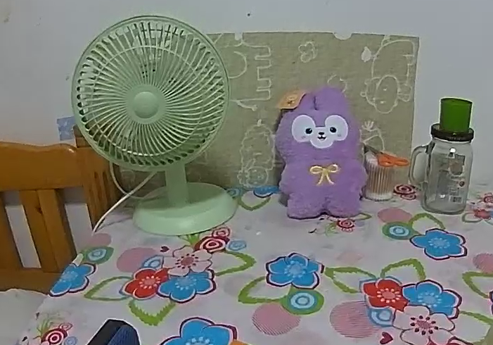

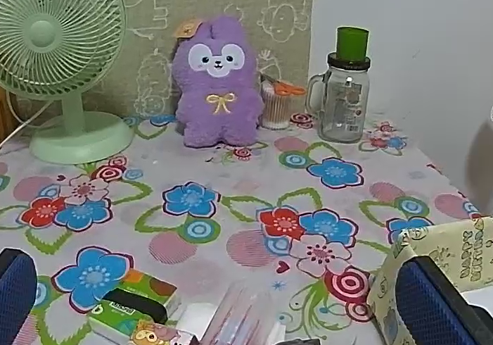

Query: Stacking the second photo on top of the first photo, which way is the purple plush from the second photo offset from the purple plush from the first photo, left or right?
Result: Left
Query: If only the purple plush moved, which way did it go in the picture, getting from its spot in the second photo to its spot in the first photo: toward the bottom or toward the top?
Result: Toward the bottom
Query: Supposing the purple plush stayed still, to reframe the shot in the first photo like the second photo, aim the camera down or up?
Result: Down
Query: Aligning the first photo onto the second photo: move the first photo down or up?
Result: Up
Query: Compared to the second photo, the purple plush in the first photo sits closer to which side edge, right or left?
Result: Right
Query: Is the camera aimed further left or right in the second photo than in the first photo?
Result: Right
